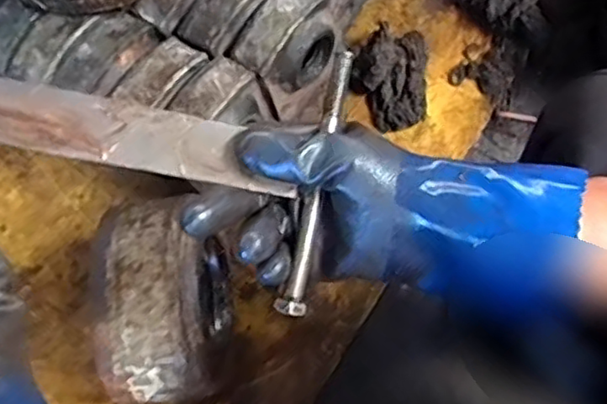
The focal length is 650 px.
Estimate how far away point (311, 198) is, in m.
0.37
